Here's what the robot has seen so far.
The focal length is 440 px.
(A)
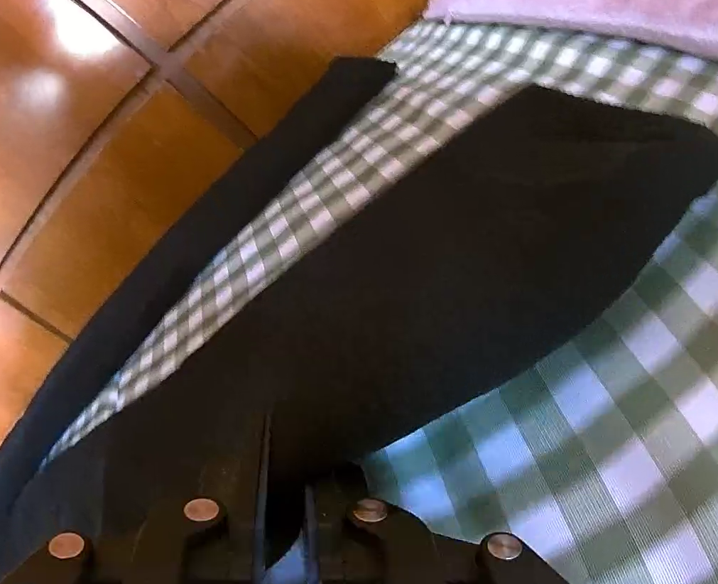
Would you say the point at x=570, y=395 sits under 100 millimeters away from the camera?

no

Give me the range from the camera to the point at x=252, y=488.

85 millimeters

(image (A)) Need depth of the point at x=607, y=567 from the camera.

90 millimeters

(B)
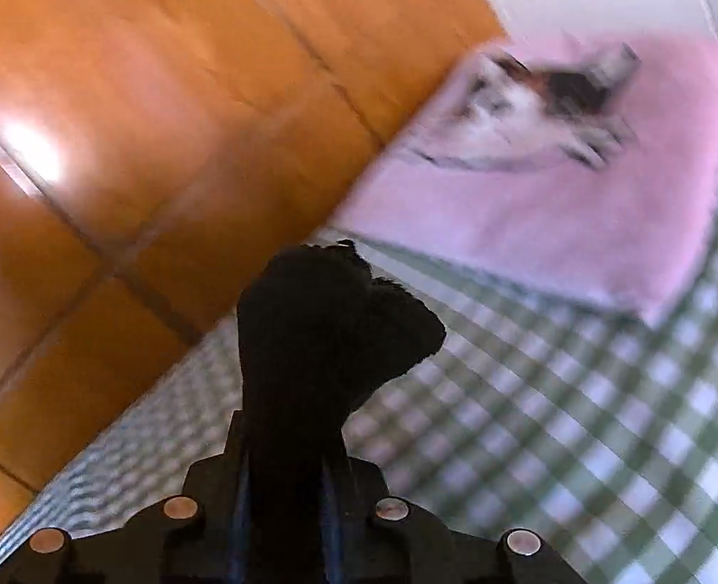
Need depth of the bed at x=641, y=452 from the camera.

175 millimeters

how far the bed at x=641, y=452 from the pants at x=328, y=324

186 millimeters

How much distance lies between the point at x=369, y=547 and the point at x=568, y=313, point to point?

243 millimeters

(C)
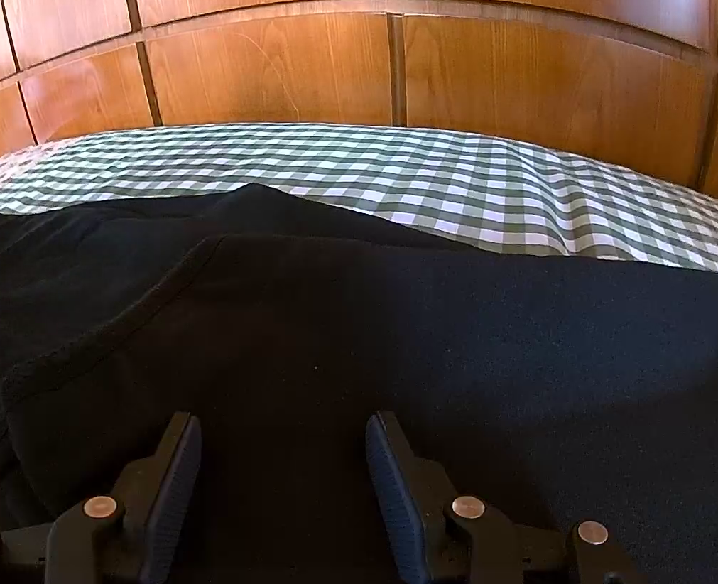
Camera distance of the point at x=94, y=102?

602 millimeters

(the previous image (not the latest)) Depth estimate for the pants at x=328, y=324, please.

93 millimeters

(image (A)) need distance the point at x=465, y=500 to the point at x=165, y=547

102 millimeters

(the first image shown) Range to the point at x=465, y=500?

132 millimeters

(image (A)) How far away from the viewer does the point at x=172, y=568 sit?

56 millimeters

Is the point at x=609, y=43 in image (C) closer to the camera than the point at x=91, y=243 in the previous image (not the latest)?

yes

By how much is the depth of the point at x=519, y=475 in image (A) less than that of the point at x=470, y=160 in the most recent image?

244 millimeters

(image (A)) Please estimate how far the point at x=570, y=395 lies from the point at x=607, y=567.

59 millimeters

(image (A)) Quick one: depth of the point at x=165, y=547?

61 millimeters

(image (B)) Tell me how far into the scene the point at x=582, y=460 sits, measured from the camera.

193 millimeters

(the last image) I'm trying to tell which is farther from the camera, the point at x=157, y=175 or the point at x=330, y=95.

the point at x=330, y=95

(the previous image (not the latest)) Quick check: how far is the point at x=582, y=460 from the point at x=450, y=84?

440 millimeters

